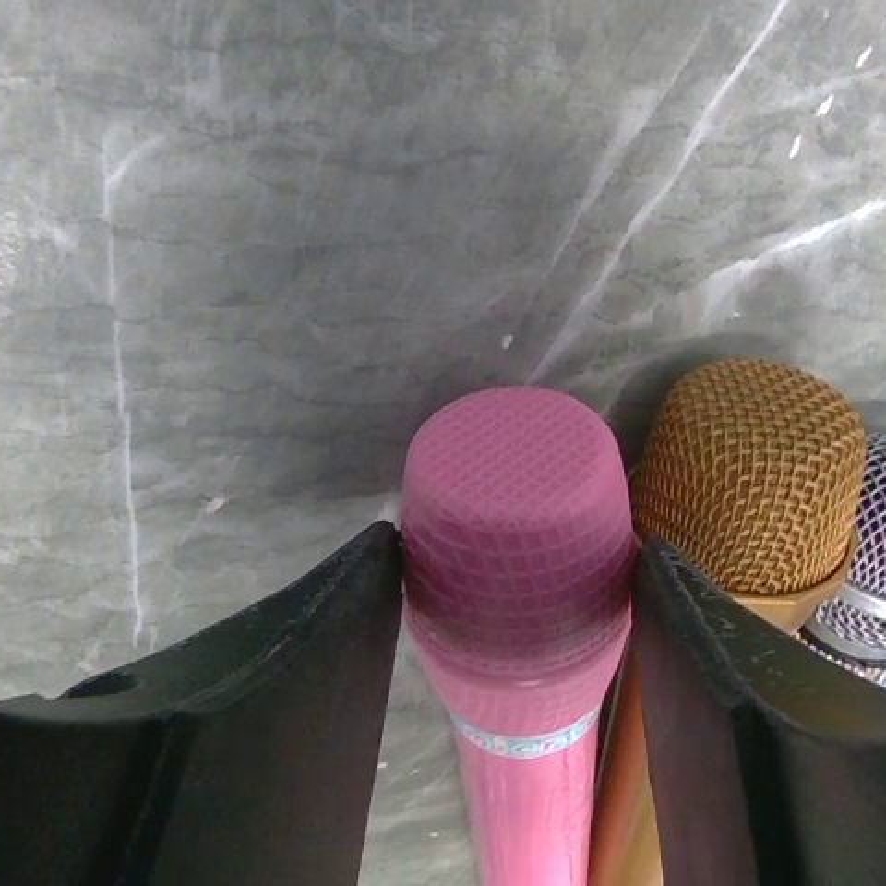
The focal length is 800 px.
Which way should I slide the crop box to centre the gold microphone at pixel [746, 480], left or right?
right
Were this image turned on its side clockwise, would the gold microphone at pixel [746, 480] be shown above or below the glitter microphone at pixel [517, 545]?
below
